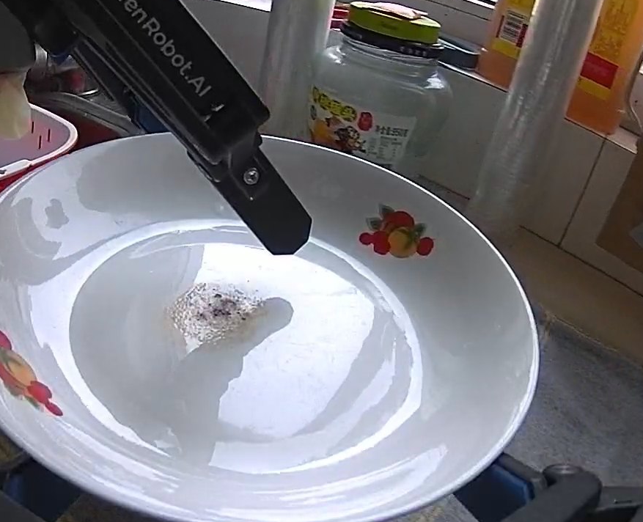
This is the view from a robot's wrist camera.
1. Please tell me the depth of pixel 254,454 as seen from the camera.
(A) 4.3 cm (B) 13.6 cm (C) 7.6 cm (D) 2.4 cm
B
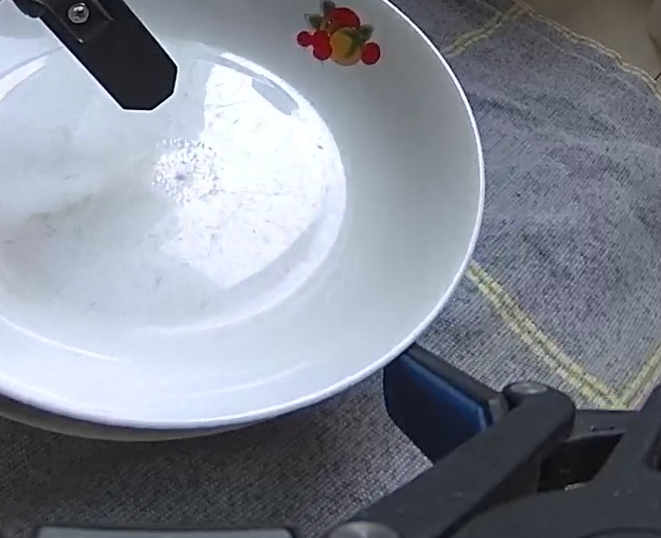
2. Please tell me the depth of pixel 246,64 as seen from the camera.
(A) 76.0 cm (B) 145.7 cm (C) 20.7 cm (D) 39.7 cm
C
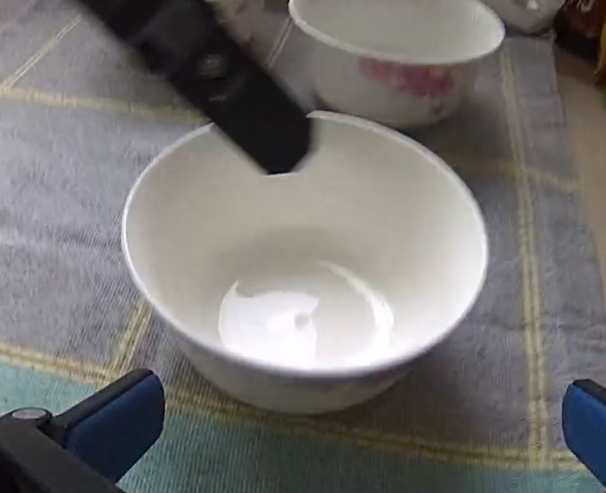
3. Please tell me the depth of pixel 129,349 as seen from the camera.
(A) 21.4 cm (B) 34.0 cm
A
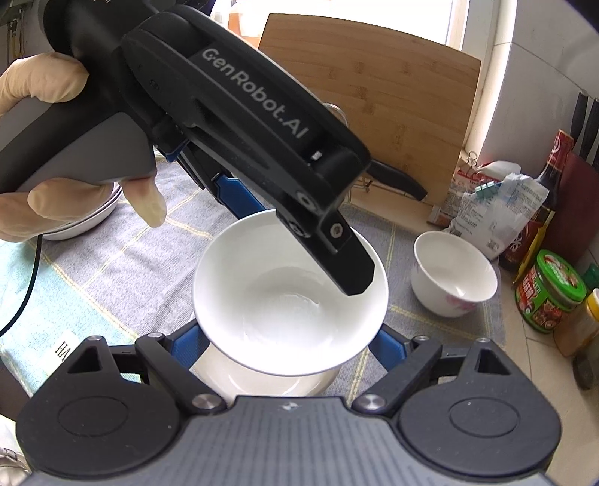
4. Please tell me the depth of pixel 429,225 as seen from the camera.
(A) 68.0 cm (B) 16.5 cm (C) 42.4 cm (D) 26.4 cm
C
